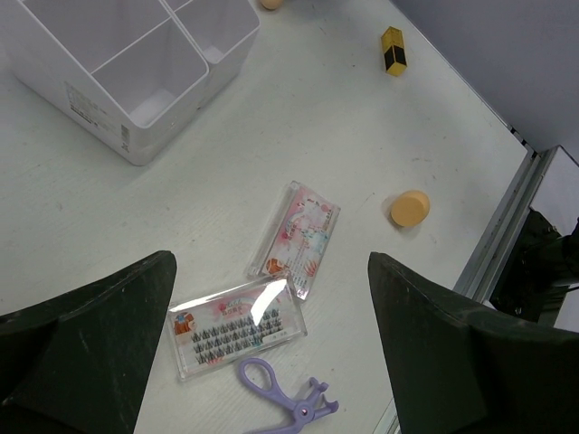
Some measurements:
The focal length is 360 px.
gap between jaw tips and the white box at (118, 63), in cm?
22.3 centimetres
How much more must the gripper move forward for its fingers to be level with the tan-orange egg-shaped sponge at (411, 208), in cm?
19.5 centimetres
Work out how far left or right the tan-orange egg-shaped sponge at (411, 208) is from the claw. [cm]
right 15.5 centimetres
